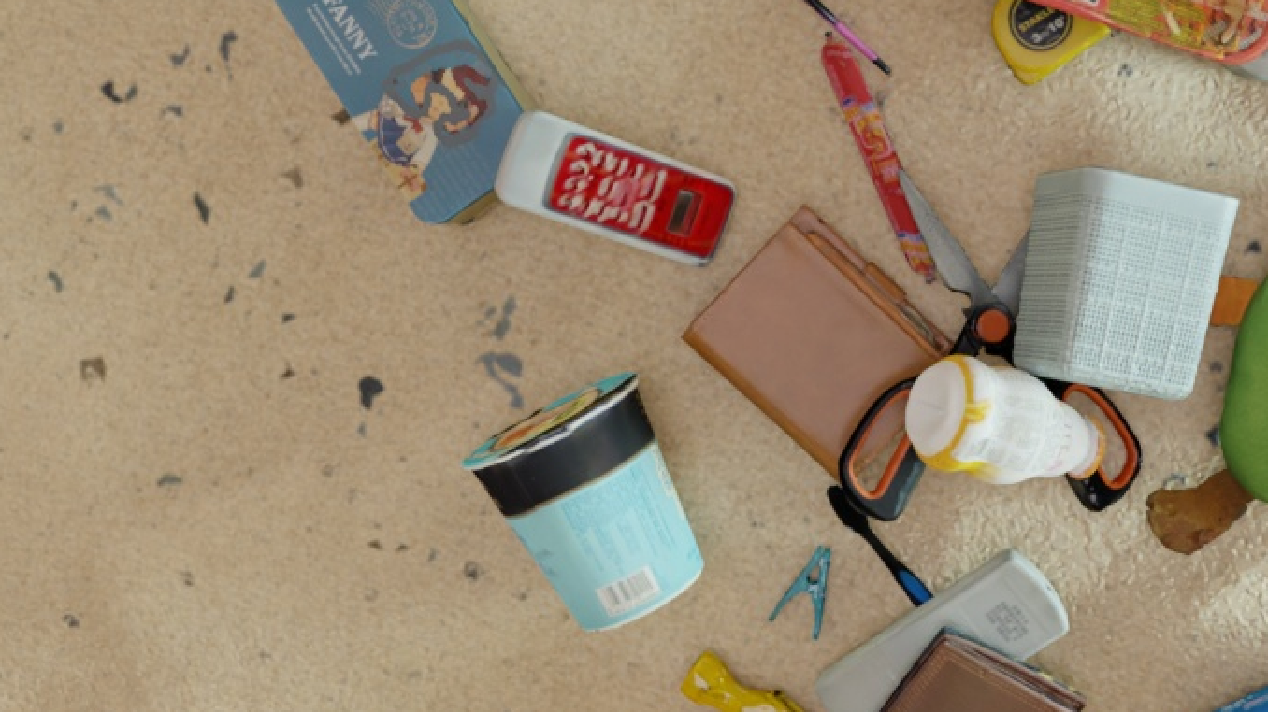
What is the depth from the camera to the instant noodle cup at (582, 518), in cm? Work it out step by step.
Edge pixels: (544, 407), (649, 615)
Real span parallel to the image plane ≈ 13.2 cm
Span in pixels = √((649 - 544)² + (615 - 407)²) = 233 px
Focal length ≈ 1720 px
Depth = focal length × real span / span in pixels = 1720 × 13.2 / 233 = 97.4 cm
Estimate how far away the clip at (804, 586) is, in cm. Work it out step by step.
Edge pixels: (829, 546), (811, 638)
Real span parallel to the image plane ≈ 5.5 cm
Span in pixels = √((829 - 811)² + (638 - 546)²) = 94 px
Depth = focal length × real span / span in pixels = 1720 × 5.5 / 94 = 100.6 cm
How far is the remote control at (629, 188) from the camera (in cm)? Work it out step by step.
Edge pixels: (504, 152), (727, 225)
Real span parallel to the image plane ≈ 13.2 cm
Span in pixels = √((727 - 504)² + (225 - 152)²) = 235 px
Depth = focal length × real span / span in pixels = 1720 × 13.2 / 235 = 96.6 cm
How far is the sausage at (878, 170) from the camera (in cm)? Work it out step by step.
Edge pixels: (828, 34), (932, 281)
Real span parallel to the image plane ≈ 15.4 cm
Span in pixels = √((932 - 828)² + (281 - 34)²) = 268 px
Depth = focal length × real span / span in pixels = 1720 × 15.4 / 268 = 98.8 cm
